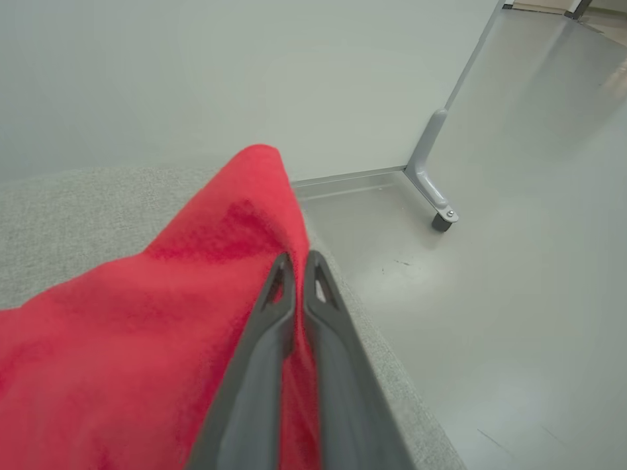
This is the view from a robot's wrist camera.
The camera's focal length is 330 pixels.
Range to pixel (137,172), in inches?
about 11.7 inches
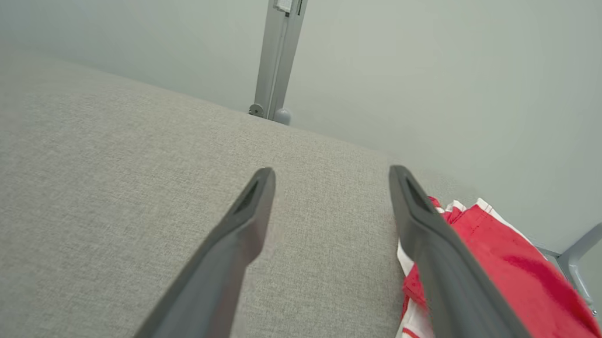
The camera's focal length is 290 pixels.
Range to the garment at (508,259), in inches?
about 10.0 inches
